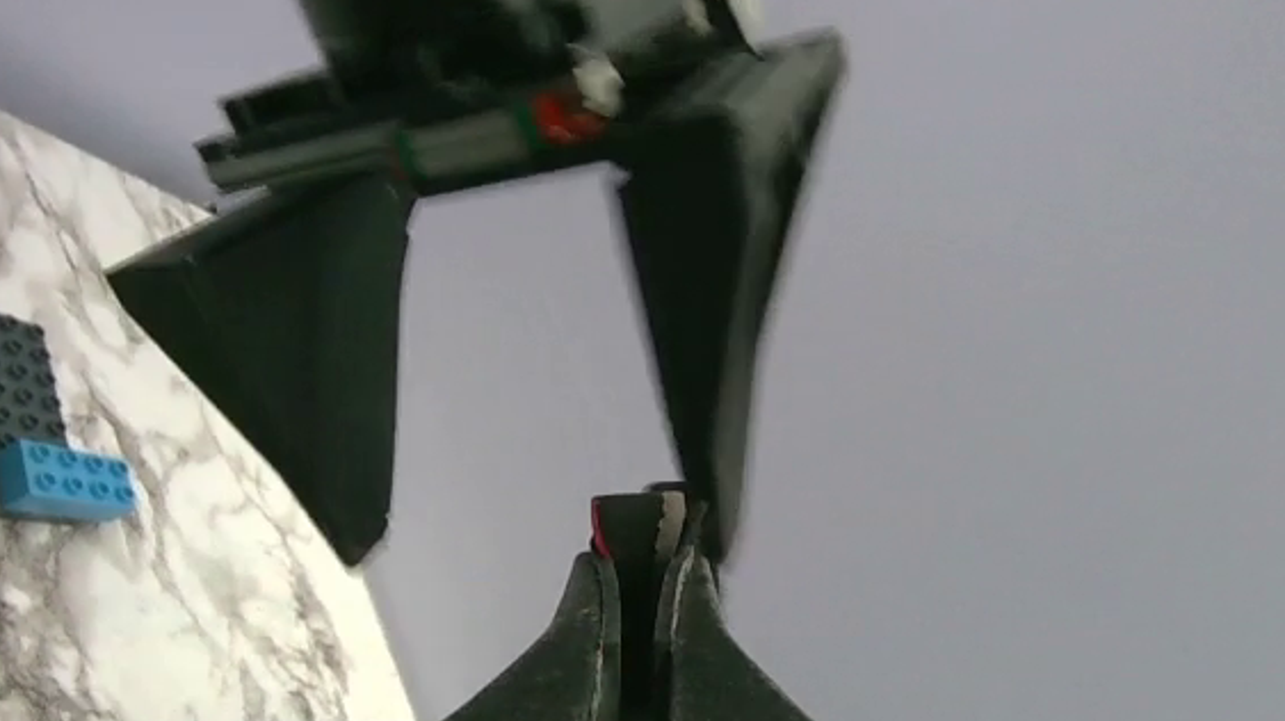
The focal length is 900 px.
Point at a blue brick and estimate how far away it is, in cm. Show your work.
Pixel: (51, 482)
Endpoints: (60, 519), (69, 448)
Size in the image = sqrt((69 - 60)^2 + (519 - 448)^2) = 72 px
True size ≈ 3.8 cm
Distance = focal length * true size / size in the image = 900 * 3.8 / 72 = 47.5 cm
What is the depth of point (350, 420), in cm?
20.5
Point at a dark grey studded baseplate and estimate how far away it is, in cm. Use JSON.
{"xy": [5, 395], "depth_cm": 48.2}
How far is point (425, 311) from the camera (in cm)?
76.9
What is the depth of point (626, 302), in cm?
72.6
